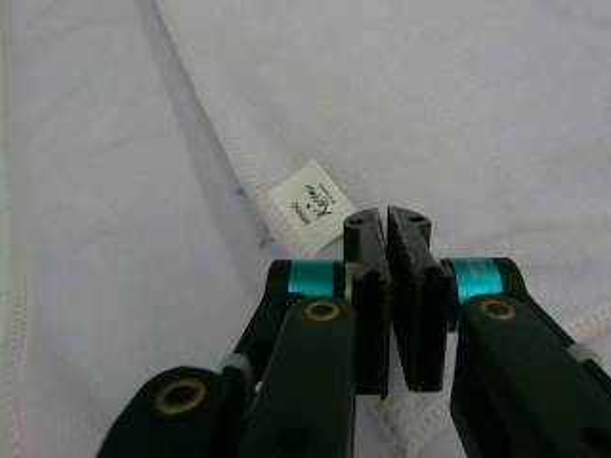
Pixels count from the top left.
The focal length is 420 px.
At which pixel can you see a white label, and how far away, in meters? Don't guess: give "null" if it isn't shown. (310, 205), 0.155 m
Say which is more distant from the camera: the surface at (84, 313) or the surface at (277, 128). surface at (277, 128)
I'd like the distance from the camera to the surface at (436, 107). Use meters. Leave out the unit. 0.169
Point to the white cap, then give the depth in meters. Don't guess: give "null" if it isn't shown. null
